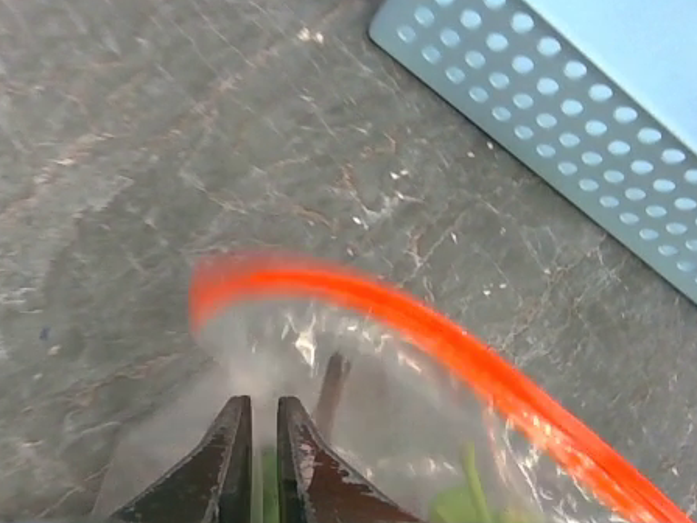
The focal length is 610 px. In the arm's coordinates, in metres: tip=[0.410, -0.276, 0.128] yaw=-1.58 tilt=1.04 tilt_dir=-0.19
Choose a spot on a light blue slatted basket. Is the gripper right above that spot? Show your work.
Light blue slatted basket: pixel (610, 70)
Spot straight below the gripper: (187, 409)
Gap right in the picture ~ 0.150 m
Gap up in the picture ~ 0.129 m
Picture right, in the arm's axes = (cos(yaw), sin(yaw)) = (cos(-1.58), sin(-1.58)) = (-0.009, -1.000)
Picture up, in the arm's axes = (-sin(yaw), cos(yaw)) = (1.000, -0.009)
Move = gap right * picture right + gap up * picture up = 0.150 * (-0.009, -1.000) + 0.129 * (1.000, -0.009) = (0.128, -0.151) m
Goal = tip + move = (0.410, -0.276) + (0.128, -0.151) = (0.538, -0.427) m
Distance to move = sqrt(0.128**2 + (-0.151)**2) = 0.198 m
Lined up (within 0.02 m)? 0.198 >= 0.02, so no
